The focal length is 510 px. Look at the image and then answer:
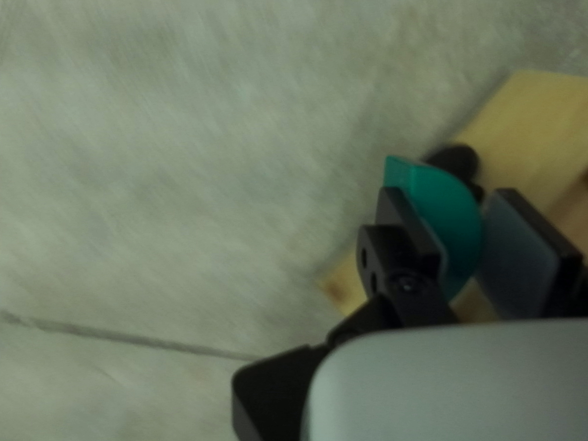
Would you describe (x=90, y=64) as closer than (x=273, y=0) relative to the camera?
Yes

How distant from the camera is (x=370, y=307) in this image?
118mm

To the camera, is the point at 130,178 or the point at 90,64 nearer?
the point at 90,64

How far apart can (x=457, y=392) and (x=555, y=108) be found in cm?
20.9

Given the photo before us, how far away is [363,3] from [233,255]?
134 millimetres

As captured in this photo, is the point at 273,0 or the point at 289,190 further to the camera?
the point at 289,190

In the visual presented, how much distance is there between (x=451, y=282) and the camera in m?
0.16

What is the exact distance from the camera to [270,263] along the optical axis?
0.27m

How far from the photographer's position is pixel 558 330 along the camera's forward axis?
0.283ft

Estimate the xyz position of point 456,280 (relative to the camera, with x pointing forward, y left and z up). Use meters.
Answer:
(0.164, -0.050, -0.018)

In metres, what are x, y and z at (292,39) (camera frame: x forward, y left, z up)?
(0.224, 0.001, 0.080)

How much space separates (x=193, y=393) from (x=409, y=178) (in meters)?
0.19

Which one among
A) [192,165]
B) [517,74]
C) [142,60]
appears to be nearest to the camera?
[142,60]

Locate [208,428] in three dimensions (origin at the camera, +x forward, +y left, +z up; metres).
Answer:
(0.296, 0.050, -0.121)

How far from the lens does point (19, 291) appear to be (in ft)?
0.70

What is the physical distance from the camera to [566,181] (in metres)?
0.22

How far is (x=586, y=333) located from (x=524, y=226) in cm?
5.8

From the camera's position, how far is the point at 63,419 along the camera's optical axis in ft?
0.82

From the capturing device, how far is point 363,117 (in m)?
0.26

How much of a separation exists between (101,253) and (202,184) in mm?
56

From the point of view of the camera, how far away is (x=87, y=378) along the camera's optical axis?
247 mm

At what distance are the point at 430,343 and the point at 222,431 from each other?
0.25m

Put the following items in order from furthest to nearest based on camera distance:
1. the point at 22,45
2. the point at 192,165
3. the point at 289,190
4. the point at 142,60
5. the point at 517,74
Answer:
the point at 517,74 > the point at 289,190 > the point at 192,165 > the point at 142,60 > the point at 22,45
